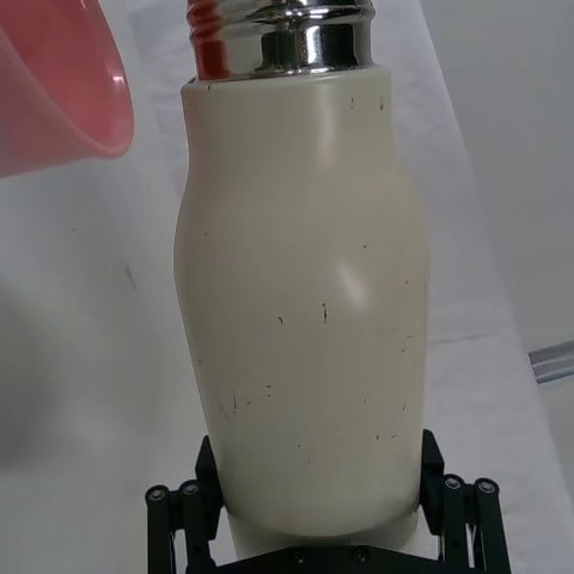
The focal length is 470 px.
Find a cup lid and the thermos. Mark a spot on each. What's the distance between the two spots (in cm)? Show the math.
Cup lid: at (10, 89), depth: about 8.4 cm
Thermos: at (301, 287), depth: about 10.3 cm
Gap across the image: about 6.3 cm
Depth gap = 10.3 - 8.4 = 1.9 cm
Straight-line distance = sqrt(gap across the image^2 + depth gap^2) = sqrt(6.3^2 + 1.9^2) = 6.6 cm
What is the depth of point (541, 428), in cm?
50.7
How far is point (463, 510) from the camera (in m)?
0.140
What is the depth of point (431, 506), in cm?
14.6
